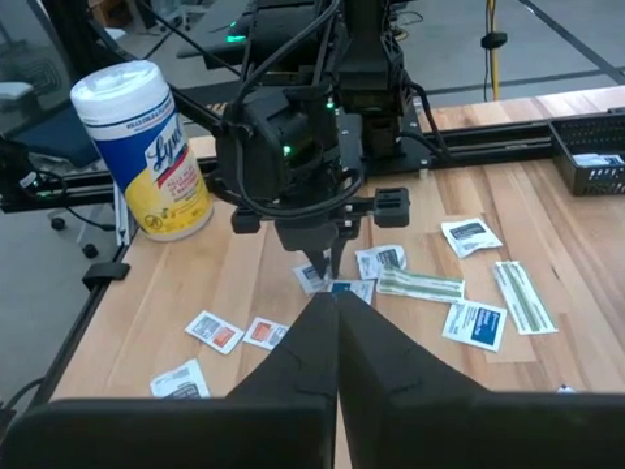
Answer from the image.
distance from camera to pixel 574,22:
3079 mm
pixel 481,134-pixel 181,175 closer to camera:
pixel 181,175
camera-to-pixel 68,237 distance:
2074 mm
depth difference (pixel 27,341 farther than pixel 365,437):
1530 mm
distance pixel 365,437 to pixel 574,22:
3860 mm
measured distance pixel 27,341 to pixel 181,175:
1534 mm
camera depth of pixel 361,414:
78 mm
